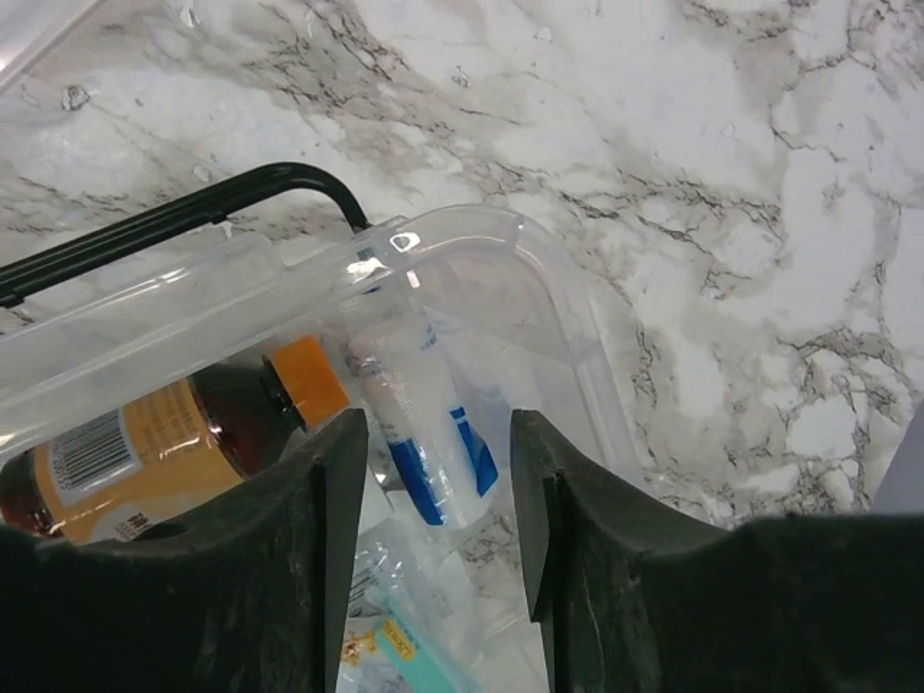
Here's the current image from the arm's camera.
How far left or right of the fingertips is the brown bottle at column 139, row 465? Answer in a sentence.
The left/right displacement of the brown bottle at column 139, row 465 relative to the tool tip is 8.8 cm to the left.
